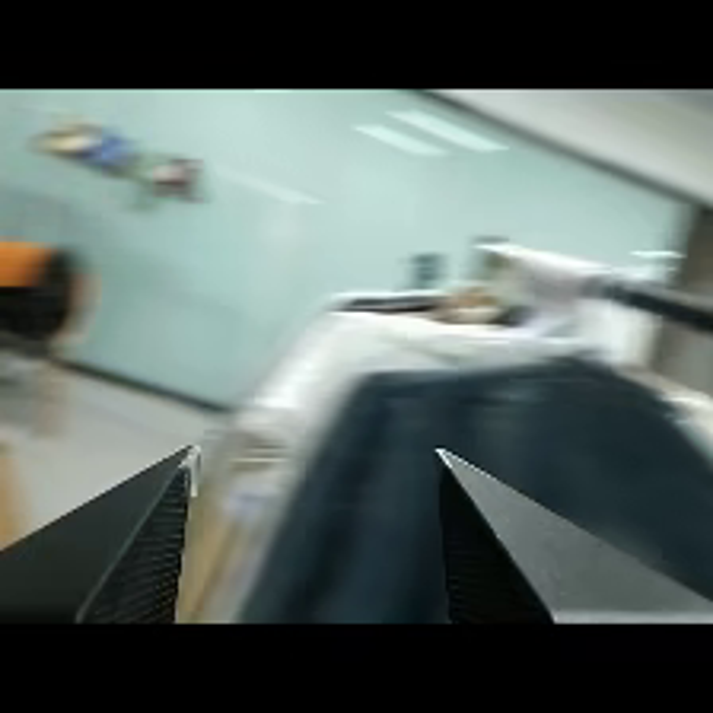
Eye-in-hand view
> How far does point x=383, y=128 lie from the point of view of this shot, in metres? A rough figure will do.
around 2.79 metres
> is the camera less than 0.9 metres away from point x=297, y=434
yes
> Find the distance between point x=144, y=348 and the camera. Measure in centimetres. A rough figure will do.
around 295 centimetres
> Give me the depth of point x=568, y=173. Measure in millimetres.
around 2868 millimetres
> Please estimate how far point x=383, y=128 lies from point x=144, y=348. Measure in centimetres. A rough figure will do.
around 127 centimetres
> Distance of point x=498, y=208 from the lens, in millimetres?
around 2879 millimetres
